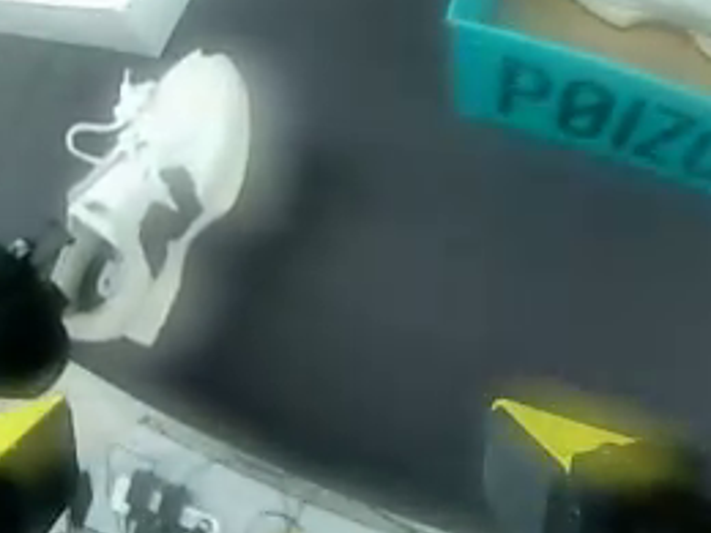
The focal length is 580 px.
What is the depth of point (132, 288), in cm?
47.8
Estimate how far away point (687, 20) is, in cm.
49.2
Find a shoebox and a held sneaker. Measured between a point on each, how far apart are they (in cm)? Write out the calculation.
Shoebox: pixel (635, 99), depth ≈ 41.8 cm
Held sneaker: pixel (149, 195), depth ≈ 46.5 cm
Gap in the image plane ≈ 41.4 cm
Depth gap = 46.5 − 41.8 = 4.7 cm
Total distance = √(gap in the image plane² + depth gap²) = √(41.4² + 4.7²) = 41.7 cm
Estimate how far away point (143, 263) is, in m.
0.47
